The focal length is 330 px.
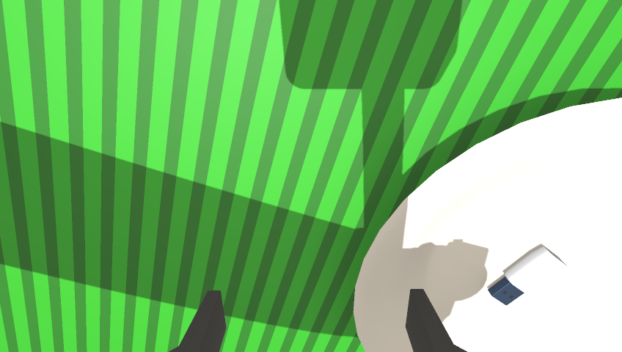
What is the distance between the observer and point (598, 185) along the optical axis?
148 millimetres

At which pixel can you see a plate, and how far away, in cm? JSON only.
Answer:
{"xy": [497, 226], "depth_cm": 15.7}

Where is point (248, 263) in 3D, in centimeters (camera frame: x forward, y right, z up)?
(17.2, -3.2, -4.5)

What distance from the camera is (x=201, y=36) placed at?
122 mm

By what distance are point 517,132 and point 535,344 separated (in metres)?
0.148

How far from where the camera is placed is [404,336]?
178 millimetres

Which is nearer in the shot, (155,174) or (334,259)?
(155,174)

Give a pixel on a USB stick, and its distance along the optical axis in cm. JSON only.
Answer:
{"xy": [527, 275], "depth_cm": 16.0}

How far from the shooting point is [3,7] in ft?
0.385

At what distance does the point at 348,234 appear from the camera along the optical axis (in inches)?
6.45

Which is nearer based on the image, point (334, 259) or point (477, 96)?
point (477, 96)

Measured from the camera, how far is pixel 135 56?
0.125 m

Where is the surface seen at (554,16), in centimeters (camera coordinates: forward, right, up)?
(12.0, 8.8, 5.8)

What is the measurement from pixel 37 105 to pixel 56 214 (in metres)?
0.053

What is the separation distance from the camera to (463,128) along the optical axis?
0.139 m

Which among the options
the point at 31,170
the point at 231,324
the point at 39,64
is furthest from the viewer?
the point at 231,324

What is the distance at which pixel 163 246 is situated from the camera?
6.54 inches

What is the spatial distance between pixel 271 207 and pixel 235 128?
41 mm

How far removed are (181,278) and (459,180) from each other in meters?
0.145
